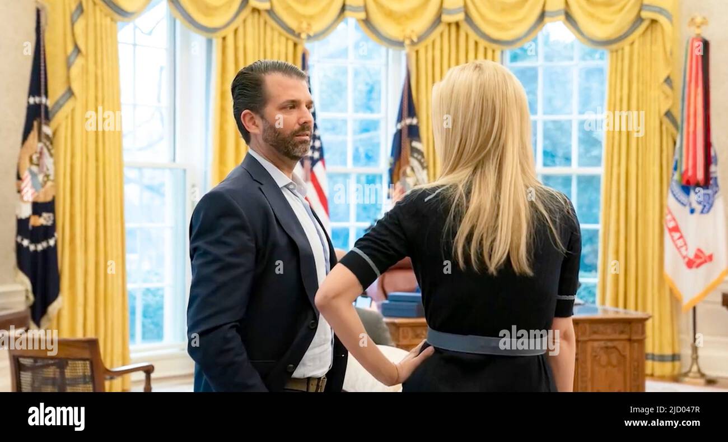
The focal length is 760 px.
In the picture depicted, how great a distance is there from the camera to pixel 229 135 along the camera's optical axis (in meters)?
5.96

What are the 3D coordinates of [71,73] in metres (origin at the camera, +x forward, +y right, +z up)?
(5.29, -2.02, 1.02)

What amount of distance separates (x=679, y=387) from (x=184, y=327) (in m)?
3.92

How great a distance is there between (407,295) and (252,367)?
3.08 meters

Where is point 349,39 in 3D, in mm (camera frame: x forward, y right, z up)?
(6625, -124, 1572)

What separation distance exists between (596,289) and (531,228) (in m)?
5.52

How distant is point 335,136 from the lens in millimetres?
6645

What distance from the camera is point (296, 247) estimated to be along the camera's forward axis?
5.93 ft

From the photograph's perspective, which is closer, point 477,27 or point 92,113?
point 92,113

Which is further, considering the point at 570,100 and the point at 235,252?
the point at 570,100

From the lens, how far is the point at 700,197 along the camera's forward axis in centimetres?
605

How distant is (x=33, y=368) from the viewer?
308 cm

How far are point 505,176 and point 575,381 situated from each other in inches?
142

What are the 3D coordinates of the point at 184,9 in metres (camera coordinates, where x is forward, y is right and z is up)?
(5.84, -1.37, 1.62)

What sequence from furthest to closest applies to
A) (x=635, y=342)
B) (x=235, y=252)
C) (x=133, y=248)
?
(x=133, y=248)
(x=635, y=342)
(x=235, y=252)

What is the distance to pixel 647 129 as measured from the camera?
641 centimetres

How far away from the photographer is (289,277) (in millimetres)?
1787

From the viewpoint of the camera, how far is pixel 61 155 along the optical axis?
528cm

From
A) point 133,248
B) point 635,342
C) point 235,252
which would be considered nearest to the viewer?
point 235,252

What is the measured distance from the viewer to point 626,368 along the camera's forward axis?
4.95 metres

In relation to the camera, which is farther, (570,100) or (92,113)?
(570,100)

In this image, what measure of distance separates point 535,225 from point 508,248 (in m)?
0.10

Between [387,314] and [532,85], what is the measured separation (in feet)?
10.2
